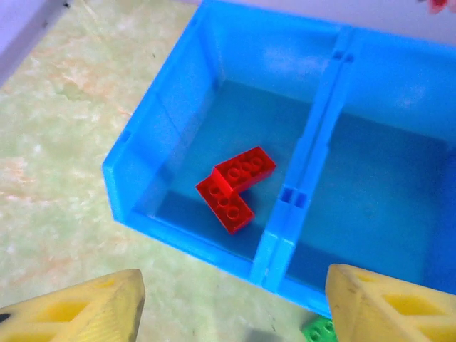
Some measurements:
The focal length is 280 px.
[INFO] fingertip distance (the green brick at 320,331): 20 centimeters
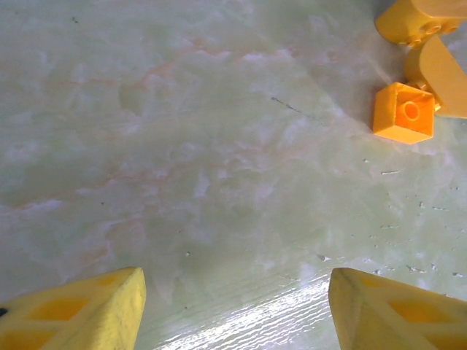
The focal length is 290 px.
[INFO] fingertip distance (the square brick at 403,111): 16 centimeters
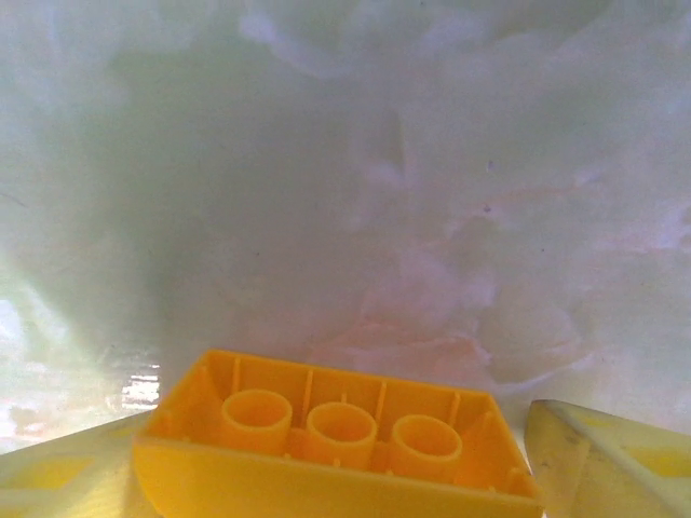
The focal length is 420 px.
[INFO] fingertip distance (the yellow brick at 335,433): 2 centimeters
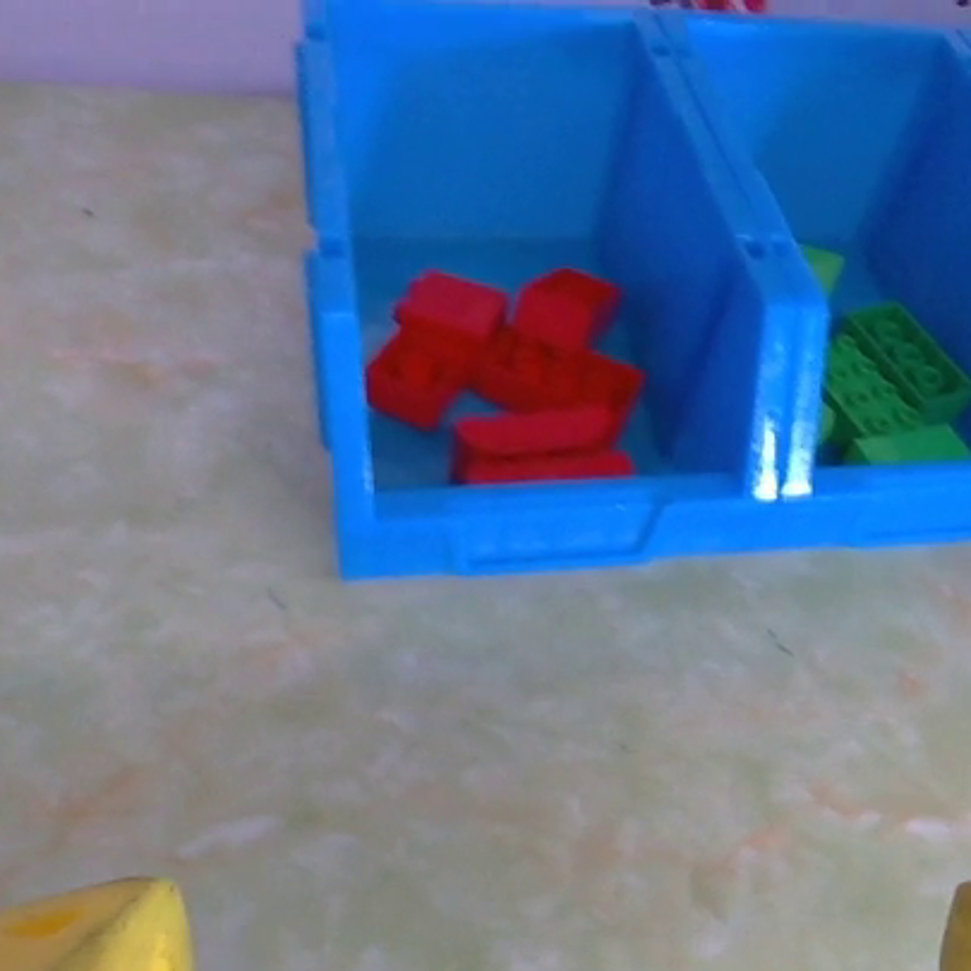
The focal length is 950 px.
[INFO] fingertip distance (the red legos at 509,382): 32 centimeters
